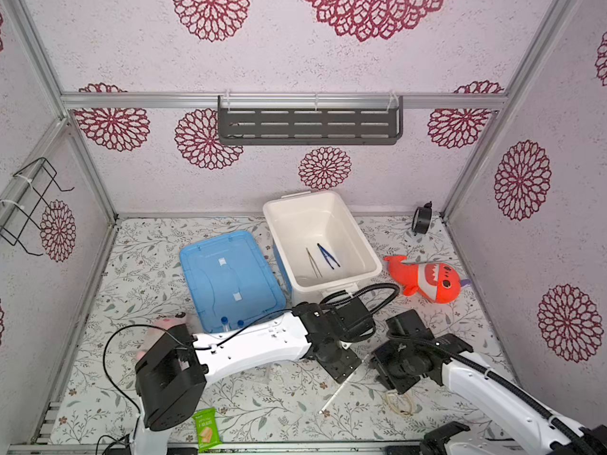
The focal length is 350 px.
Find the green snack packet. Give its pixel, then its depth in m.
(208, 433), 0.791 m
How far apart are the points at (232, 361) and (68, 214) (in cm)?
79.8
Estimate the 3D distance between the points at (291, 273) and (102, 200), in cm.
72.8
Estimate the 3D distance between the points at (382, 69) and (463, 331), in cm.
72.7
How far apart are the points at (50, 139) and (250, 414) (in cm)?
84.1
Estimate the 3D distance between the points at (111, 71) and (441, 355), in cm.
98.2
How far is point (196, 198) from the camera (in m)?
1.229
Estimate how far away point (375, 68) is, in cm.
90.8
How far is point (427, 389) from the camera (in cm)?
86.1
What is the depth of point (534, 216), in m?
0.906
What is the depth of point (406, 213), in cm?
124.9
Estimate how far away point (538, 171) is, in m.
0.883
